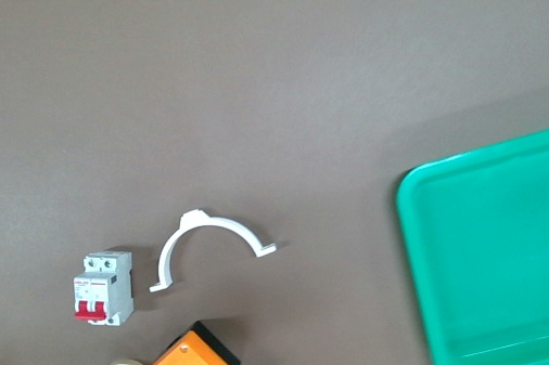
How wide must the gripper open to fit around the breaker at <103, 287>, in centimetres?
My estimate is 6.0 cm.
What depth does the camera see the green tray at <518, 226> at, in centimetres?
Close to 46.3 cm.
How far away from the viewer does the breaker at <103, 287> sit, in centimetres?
Around 43.1 cm.
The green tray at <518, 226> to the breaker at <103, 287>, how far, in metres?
0.451 m or so.
